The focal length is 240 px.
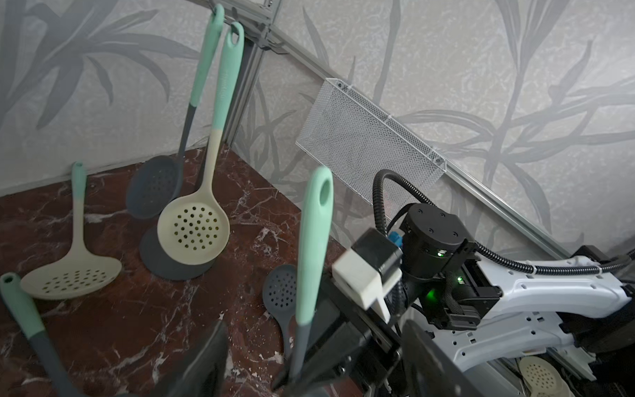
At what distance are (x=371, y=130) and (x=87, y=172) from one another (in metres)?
0.661

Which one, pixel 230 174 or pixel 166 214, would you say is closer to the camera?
pixel 166 214

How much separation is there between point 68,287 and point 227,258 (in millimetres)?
246

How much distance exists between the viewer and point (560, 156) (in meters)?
0.533

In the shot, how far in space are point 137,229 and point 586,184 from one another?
97.0 cm

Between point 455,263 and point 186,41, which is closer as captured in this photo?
point 455,263

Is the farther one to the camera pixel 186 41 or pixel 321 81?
pixel 321 81

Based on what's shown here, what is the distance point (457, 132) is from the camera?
597 mm

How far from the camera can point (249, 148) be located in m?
0.857

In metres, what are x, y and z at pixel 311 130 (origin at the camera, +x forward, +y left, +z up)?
(0.678, 0.018, 0.184)

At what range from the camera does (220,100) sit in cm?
27.4

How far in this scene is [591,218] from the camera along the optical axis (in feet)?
1.796

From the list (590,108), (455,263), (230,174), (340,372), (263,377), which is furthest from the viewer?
(230,174)

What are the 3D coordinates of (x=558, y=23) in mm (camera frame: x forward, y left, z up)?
(469, -477, 324)

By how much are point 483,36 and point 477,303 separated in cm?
54.1

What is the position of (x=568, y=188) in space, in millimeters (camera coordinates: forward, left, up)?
(547, -580, 21)

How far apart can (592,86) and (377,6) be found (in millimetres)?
479

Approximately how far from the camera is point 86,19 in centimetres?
37.7

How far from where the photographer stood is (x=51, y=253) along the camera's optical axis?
1.216ft

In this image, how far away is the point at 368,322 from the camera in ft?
0.714

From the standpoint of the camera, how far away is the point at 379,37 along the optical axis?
0.596 m

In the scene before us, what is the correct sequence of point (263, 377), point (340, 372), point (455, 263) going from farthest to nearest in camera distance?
point (263, 377)
point (455, 263)
point (340, 372)

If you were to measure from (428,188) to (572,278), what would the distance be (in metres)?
0.321
